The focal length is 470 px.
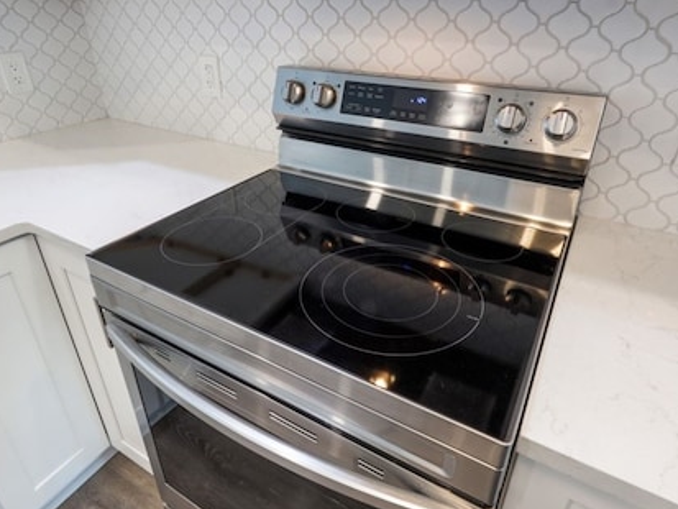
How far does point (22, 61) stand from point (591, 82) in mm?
1567

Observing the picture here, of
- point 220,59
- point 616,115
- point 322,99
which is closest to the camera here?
point 616,115

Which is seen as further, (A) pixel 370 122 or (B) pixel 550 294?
(A) pixel 370 122

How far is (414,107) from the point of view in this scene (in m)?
0.94

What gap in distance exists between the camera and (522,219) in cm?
91

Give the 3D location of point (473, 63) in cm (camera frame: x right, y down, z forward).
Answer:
(28, -40, 95)

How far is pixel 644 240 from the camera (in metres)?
0.91

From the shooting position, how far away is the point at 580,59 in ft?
2.80

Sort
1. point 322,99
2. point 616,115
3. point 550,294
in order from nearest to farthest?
point 550,294
point 616,115
point 322,99

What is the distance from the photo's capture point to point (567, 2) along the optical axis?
82cm

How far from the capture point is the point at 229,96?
1.33 m

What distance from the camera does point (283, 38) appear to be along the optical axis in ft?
3.80

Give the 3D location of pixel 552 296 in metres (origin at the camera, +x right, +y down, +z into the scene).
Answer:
(0.34, 0.06, 0.74)

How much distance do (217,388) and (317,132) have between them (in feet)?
2.03

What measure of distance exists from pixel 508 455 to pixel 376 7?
0.91 meters

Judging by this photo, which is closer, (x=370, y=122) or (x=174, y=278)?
(x=174, y=278)

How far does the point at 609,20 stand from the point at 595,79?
0.33 feet

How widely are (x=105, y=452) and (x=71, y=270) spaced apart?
2.46 feet

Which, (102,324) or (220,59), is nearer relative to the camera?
(102,324)

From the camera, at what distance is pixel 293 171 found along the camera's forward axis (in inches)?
46.0

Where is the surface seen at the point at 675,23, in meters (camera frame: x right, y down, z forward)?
(0.57, -0.39, 0.76)

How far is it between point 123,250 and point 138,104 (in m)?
0.92

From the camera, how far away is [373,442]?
60 centimetres
